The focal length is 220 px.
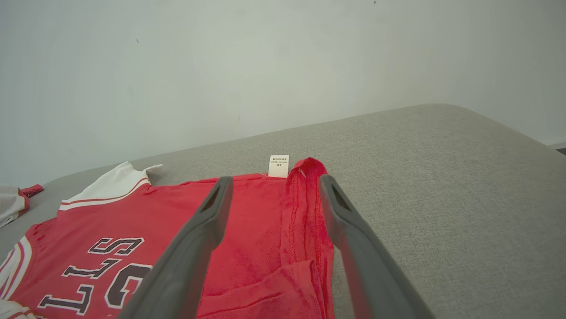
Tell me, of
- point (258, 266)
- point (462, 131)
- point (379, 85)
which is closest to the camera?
point (258, 266)

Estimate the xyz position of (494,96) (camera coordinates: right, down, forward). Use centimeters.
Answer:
(57.4, -21.5, 55.8)

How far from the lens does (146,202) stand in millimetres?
307

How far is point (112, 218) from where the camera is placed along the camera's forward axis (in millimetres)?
295

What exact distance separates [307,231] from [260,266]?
0.055 m

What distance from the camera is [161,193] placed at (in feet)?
1.023

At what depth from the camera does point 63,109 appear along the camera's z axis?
0.608 meters

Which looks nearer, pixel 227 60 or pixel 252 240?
pixel 252 240

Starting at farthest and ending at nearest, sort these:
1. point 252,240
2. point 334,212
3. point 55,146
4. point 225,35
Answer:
point 55,146 > point 225,35 > point 252,240 > point 334,212

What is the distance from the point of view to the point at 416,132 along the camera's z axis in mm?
336

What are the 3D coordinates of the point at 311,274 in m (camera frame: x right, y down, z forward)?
(0.023, 0.078, 0.171)

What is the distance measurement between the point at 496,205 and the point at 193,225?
27.1cm

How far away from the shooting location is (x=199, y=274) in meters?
0.069

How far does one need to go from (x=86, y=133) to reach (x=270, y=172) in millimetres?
698

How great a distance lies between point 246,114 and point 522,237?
1.901 ft

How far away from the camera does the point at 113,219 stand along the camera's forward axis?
0.293 metres

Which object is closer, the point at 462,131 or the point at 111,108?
the point at 462,131

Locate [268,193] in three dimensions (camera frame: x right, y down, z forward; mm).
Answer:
(-18, 22, 272)

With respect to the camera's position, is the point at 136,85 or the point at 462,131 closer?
the point at 462,131

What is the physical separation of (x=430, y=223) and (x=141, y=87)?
0.704m

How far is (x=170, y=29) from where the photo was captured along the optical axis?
50.6cm

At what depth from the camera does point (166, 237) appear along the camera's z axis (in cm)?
24.7

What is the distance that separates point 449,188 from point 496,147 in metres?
0.121
